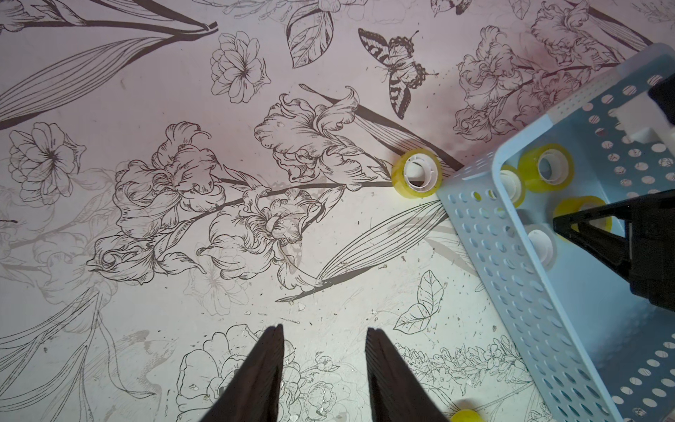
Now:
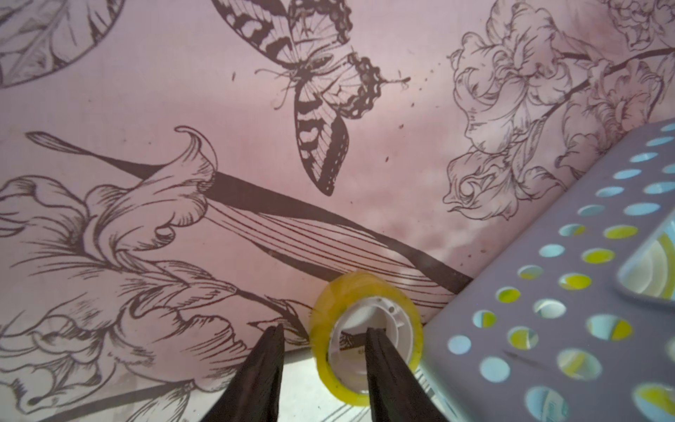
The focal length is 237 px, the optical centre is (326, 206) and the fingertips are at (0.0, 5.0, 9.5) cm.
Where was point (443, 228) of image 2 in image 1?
[452, 141]
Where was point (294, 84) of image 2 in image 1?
[389, 73]
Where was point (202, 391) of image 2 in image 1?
[349, 190]
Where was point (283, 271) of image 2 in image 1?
[381, 148]
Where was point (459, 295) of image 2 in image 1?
[457, 171]
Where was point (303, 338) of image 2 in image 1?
[388, 177]
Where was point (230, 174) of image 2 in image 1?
[363, 106]
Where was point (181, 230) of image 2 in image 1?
[345, 125]
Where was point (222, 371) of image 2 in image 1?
[356, 183]
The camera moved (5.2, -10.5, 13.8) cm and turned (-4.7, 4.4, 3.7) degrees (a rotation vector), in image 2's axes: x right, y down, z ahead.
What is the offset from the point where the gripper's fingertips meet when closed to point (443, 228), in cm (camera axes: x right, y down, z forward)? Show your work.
In image 1: (452, 141)
Lens distortion: small, but non-square pixels can throw off triangulation
Depth by eye ≈ 11.9 cm
Right of the camera = (x − centre x) × depth / focal length = (443 − 326) × 11.9 / 237 = 5.9 cm
Down from the camera = (y − centre y) × depth / focal length = (228 − 206) × 11.9 / 237 = 1.1 cm
From the fingertips = (right, down, depth) − fingertips = (5.9, 1.1, 11.9) − (0.0, 5.0, 9.5) = (5.9, -3.9, 2.4) cm
Between the fingers? no
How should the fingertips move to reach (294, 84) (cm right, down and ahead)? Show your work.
In image 1: (389, 73)
Lens distortion: small
Corrected for the turn = (389, 73) rotated by (4.7, -4.4, -3.7) degrees = (363, 45)
Parallax in x = 363 − 294 = 69 px
Pixels from centre = 363 − 326 = 37 px
Depth = (focal length × move right − pixels from centre × move ahead) / parallax = (237 × 5.2 − 37 × 13.8) / 69 = (1232.4 − 510.6) / 69 = 721.8 / 69 = 10.5 cm
Right of the camera ≈ -1.4 cm
Down from the camera ≈ -5.0 cm
From the fingertips = (right, down, depth) − fingertips = (-1.4, -5.0, 10.5) − (0.0, 5.0, 9.5) = (-1.4, -10.0, 1.0) cm
Between the fingers? no
